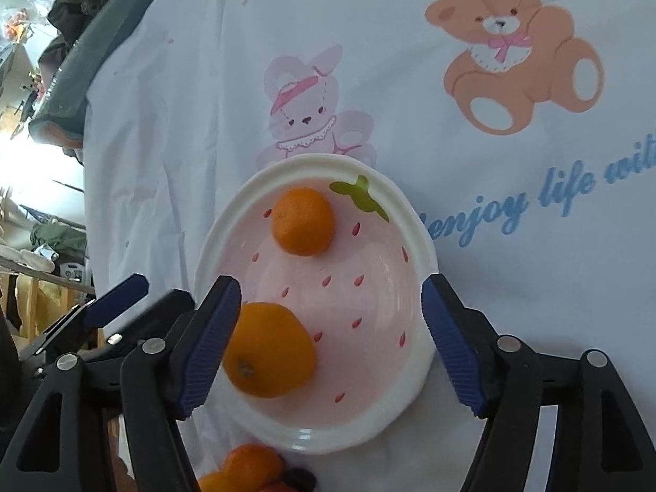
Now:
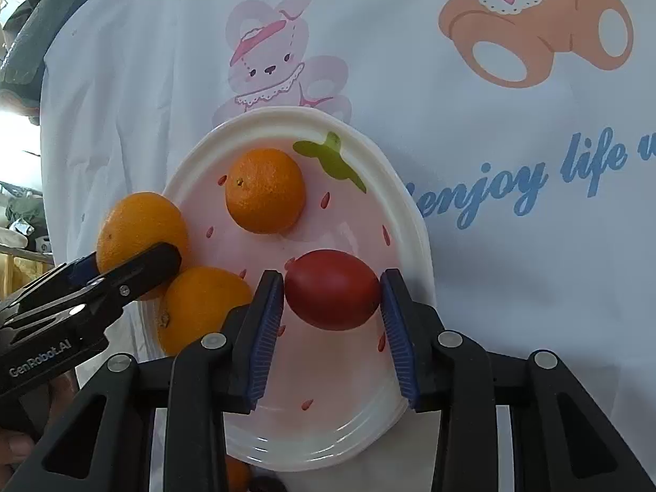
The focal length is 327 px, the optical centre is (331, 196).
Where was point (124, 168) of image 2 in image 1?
[171, 201]
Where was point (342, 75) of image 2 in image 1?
[367, 128]
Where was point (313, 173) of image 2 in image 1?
[346, 207]
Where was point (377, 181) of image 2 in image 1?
[396, 212]
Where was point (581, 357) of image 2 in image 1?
[561, 344]
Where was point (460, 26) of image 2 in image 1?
[460, 85]
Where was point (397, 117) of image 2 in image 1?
[412, 162]
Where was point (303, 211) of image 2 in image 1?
[338, 238]
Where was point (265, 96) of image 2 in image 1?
[303, 143]
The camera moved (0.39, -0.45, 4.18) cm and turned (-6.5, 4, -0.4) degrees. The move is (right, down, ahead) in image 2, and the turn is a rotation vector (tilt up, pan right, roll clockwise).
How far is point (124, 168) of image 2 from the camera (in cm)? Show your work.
Match in image 1: (171, 201)
Lens distortion: too large to triangulate
Depth ≈ 27.3 cm
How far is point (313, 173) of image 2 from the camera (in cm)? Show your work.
Match in image 1: (346, 207)
Lens distortion: small
Without the rotation = (346, 207) rotated by (6.5, -4, 0.4) degrees = (323, 170)
Disparity in x = 323 - 313 = 10 px
Pixels from centre = 323 - 331 = -8 px
Depth = (focal length × move right - pixels from centre × move ahead) / disparity = (327 × 0.39 - (-8) × 4.18) / 10 = (127.53 - (-33.44)) / 10 = 160.97 / 10 = 16.1 cm
